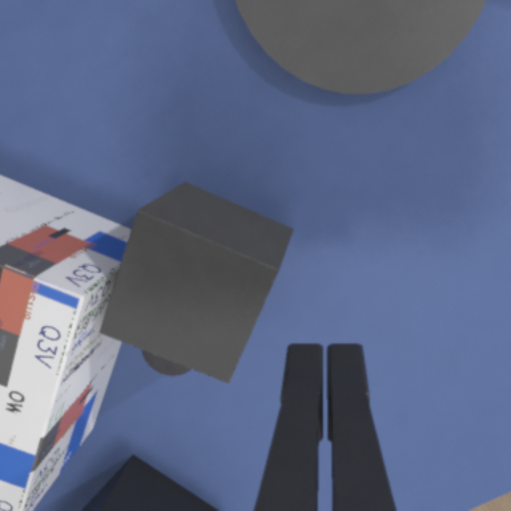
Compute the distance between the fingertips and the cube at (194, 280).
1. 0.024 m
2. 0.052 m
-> 2
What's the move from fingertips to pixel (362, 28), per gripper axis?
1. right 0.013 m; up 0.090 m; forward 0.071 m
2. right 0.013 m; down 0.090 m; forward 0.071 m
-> 1
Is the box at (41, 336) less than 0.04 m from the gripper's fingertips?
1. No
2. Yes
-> 1
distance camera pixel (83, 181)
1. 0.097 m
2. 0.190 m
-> 2
